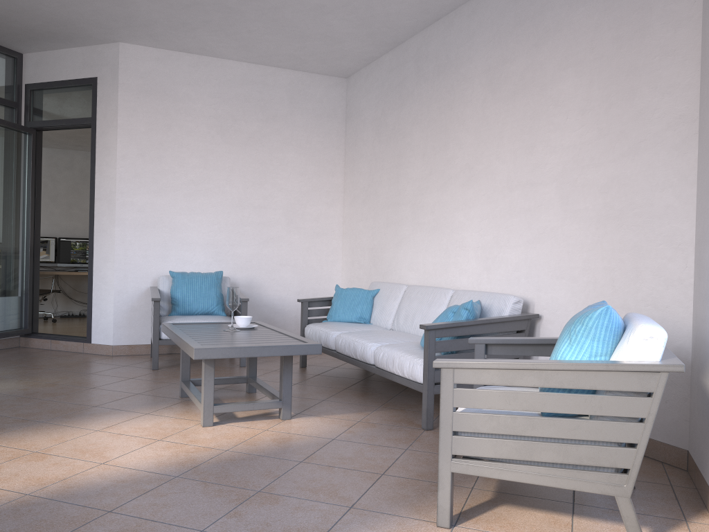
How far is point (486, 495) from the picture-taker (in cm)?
252

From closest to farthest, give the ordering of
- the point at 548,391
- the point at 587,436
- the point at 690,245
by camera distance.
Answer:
1. the point at 587,436
2. the point at 548,391
3. the point at 690,245

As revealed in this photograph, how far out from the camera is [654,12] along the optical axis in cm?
310

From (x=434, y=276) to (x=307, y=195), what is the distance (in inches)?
81.5

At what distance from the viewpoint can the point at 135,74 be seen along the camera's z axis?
573cm

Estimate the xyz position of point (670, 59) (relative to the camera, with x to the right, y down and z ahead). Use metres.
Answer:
(1.55, -1.01, 3.01)

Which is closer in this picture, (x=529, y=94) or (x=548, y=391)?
(x=548, y=391)

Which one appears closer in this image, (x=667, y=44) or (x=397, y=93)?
(x=667, y=44)

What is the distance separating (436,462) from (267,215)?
3877 mm

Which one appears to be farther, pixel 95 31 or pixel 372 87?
pixel 372 87

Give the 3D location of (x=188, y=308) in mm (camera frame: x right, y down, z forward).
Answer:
(-1473, 378, 5456)

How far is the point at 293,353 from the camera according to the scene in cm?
339

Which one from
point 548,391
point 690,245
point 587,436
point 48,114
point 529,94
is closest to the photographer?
point 587,436

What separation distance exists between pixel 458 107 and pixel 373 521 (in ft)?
10.9

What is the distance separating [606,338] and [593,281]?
1.34 metres

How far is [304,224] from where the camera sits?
254 inches

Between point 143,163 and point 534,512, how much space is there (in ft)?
15.5

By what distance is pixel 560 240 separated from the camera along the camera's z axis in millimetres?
3663

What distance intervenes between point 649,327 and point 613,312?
0.15m

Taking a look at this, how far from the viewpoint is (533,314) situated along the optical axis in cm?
374

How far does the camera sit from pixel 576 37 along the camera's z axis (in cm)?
358

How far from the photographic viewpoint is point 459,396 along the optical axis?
218 centimetres

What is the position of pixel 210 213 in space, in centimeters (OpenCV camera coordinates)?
(-142, -52, 604)
